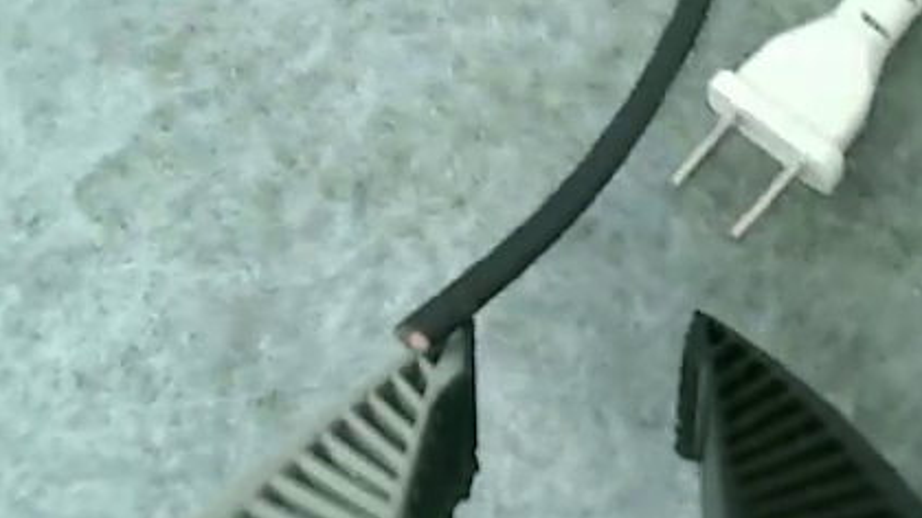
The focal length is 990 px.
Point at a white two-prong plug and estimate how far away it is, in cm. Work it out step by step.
Location: (797, 97)
Edge pixels: (755, 54), (868, 113)
Apparent size = √((868 − 755)² + (113 − 54)²) = 127 px
True size ≈ 1.9 cm
Distance from the camera = focal length × true size / apparent size = 990 × 1.9 / 127 = 14.8 cm
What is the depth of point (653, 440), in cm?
15.7
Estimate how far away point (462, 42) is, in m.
0.18
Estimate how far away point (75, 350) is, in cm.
17.7
